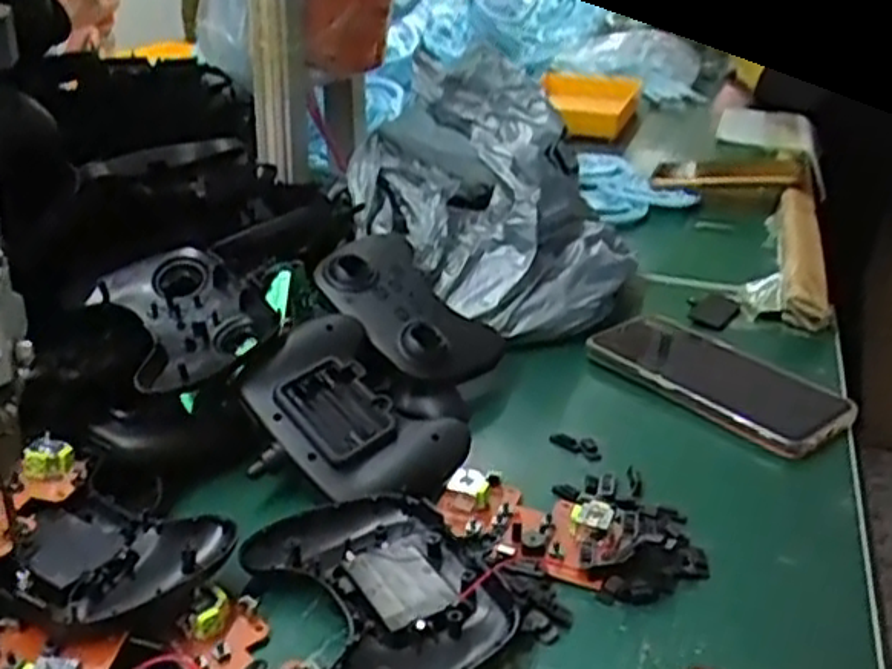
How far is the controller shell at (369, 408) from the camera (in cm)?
48.1
